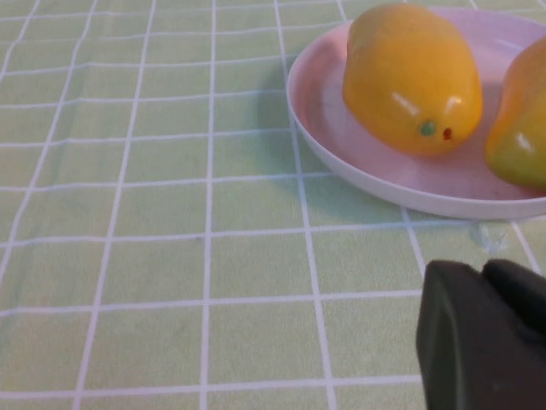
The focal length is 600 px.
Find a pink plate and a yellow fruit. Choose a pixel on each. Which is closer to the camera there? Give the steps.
Pink plate: pixel (323, 121), depth ≈ 35.5 cm
Yellow fruit: pixel (412, 75), depth ≈ 29.0 cm
Comparison: 29.0 < 35.5
Answer: yellow fruit
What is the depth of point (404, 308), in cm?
25.9
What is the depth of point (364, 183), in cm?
29.6
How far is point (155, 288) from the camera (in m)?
0.276
